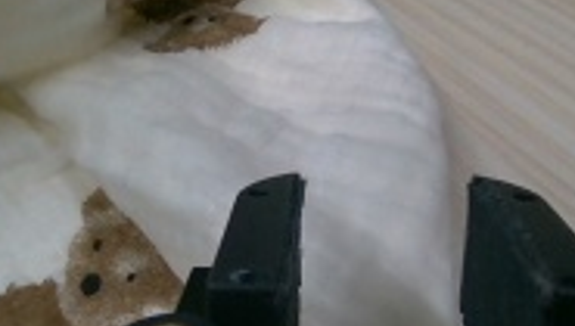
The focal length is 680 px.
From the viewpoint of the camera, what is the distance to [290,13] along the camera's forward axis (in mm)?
189

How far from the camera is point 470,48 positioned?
0.643 feet

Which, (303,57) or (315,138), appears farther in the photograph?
(303,57)

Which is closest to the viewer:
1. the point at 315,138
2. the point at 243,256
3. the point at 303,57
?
the point at 243,256

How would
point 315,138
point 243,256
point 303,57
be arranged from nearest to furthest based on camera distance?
point 243,256 < point 315,138 < point 303,57

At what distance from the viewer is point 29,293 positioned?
0.16 meters

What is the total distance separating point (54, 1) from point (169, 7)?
0.109 ft

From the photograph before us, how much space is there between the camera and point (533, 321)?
69 millimetres

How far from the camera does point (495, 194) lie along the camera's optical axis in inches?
3.47

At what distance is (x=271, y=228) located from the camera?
81 millimetres

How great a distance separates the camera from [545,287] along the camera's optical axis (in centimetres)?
6.7

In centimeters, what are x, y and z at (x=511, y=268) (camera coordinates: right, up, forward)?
(2.6, -1.2, 7.6)

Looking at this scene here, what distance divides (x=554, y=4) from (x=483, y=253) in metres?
0.14

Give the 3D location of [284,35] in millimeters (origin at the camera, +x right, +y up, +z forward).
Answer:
(-1, 34, 183)

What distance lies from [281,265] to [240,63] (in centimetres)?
11.1

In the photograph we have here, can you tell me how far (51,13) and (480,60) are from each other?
11.6 cm

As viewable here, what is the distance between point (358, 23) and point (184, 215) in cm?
7.8

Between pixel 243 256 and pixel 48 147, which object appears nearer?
pixel 243 256

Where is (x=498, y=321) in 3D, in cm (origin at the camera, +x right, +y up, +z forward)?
(2.5, -1.9, 7.9)

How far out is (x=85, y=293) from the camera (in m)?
0.16

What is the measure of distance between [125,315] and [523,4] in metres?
0.15

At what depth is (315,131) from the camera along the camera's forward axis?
0.15m
